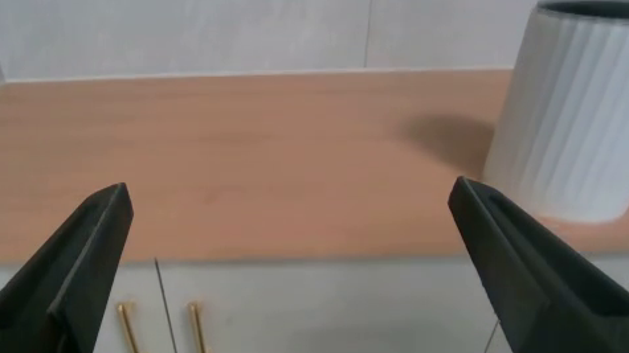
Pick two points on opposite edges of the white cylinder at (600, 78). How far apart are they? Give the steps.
Physical span ≈ 22.4 cm
Edges: (559, 217), (623, 2)
Apparent span = sqrt((623 - 559)^2 + (217 - 2)^2) = 224 px
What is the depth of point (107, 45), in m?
0.896
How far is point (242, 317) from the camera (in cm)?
50.8
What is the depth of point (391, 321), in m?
0.520
